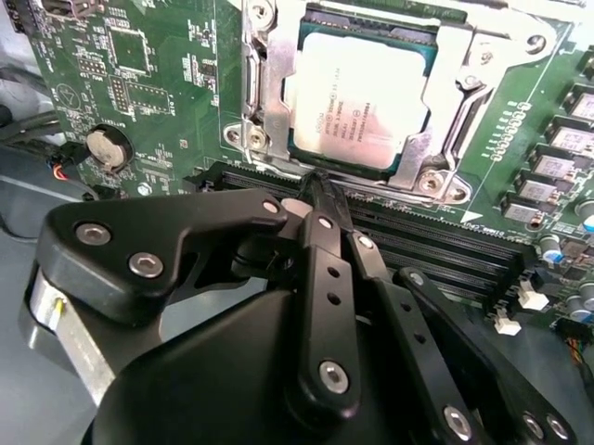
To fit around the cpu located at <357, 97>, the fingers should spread 2in.
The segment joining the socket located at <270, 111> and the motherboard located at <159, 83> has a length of 2in.
